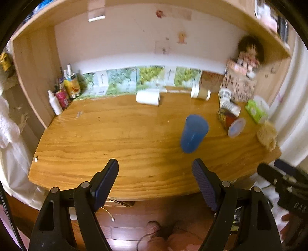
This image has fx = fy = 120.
1. Pick the farther one: the brown paper cup @ (201, 93) or the wooden desk @ (96, 139). Answer in a sentence.
Comparing the wooden desk @ (96, 139) and the brown paper cup @ (201, 93), the more distant object is the brown paper cup.
2. The blue cup @ (193, 134) to the brown paper cup @ (201, 93), how far? Answer in a sentence.
The Euclidean distance from the blue cup @ (193, 134) to the brown paper cup @ (201, 93) measures 30.9 centimetres.
3. Which is nearer to the camera, would you say: the blue cup @ (193, 134) or the white cup @ (148, 97)? Answer in a sentence.
Of the blue cup @ (193, 134) and the white cup @ (148, 97), nearest the camera position is the blue cup.
4. Looking at this photo, what's the depth of the patterned cup @ (231, 123)? Answer in a sentence.
Measured from the camera, the patterned cup @ (231, 123) is 35.2 centimetres away.
5. In the real world, how long is the white cup @ (148, 97)? Answer in a sentence.
The true length of the white cup @ (148, 97), not its pixel size, is 9.4 centimetres.
